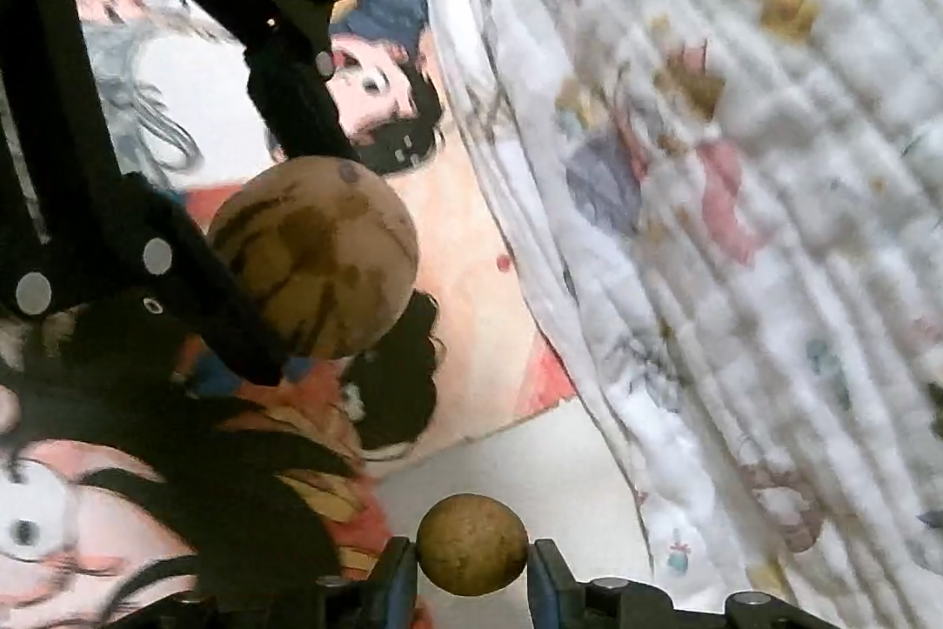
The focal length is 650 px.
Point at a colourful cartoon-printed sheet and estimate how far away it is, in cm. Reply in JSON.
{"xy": [805, 89], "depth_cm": 15.8}
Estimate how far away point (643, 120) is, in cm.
20.3
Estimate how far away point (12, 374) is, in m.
0.156
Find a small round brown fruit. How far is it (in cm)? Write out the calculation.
Position in the image: (471, 545)
Endpoints: (472, 494), (472, 596)
Apparent size = 596 - 494 = 102 px
True size ≈ 2.4 cm
Distance = focal length * true size / apparent size = 650 * 2.4 / 102 = 15.3 cm
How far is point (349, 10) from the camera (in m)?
0.261
